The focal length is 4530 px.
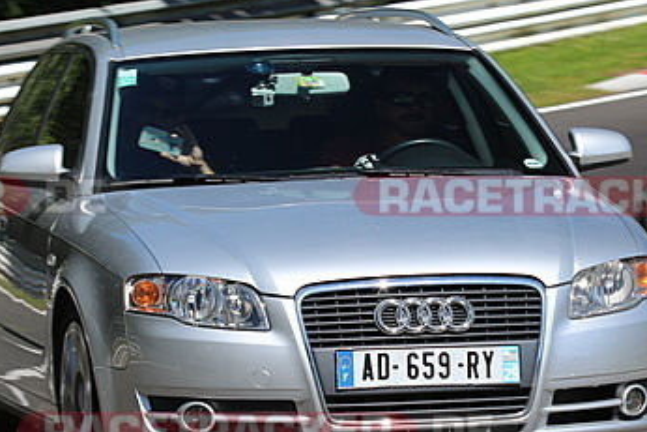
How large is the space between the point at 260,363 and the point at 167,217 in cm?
103

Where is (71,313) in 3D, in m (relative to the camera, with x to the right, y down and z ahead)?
(-0.83, 0.32, 14.93)

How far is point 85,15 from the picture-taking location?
40.5 meters

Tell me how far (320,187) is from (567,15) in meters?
33.9

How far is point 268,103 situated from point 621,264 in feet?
7.47

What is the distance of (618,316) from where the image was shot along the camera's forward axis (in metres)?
14.2

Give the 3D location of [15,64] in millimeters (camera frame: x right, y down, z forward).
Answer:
(-2844, -1401, 41849)

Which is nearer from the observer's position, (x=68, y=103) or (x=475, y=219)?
(x=475, y=219)

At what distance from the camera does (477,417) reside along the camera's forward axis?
13832 mm

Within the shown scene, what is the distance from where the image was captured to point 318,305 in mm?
13734

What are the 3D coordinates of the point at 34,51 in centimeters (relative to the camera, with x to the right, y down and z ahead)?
(-270, -154, 4235)

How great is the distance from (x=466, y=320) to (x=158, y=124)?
2.59 m

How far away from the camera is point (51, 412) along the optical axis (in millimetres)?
15555

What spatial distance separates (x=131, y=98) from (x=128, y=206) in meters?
1.30

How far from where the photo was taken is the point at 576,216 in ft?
48.4

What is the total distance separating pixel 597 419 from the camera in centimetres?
1406

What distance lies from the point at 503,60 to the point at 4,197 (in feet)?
96.7

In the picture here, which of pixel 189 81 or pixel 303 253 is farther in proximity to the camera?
pixel 189 81

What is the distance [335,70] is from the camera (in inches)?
646

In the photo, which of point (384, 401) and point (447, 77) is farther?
point (447, 77)

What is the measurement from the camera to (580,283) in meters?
14.1
